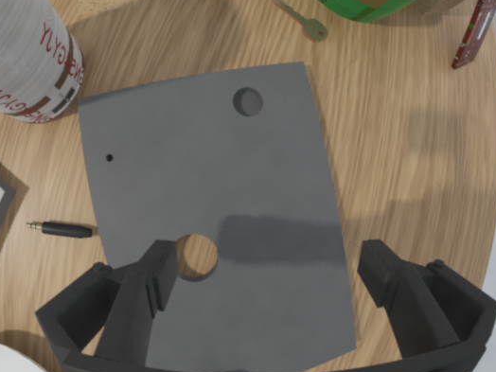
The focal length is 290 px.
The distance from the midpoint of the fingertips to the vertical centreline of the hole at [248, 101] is 8.4 cm.
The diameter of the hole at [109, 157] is 0.4 cm.
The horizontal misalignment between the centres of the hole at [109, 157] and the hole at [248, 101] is 9.0 cm.
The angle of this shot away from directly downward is 12°.
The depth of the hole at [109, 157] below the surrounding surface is 0.5 cm.
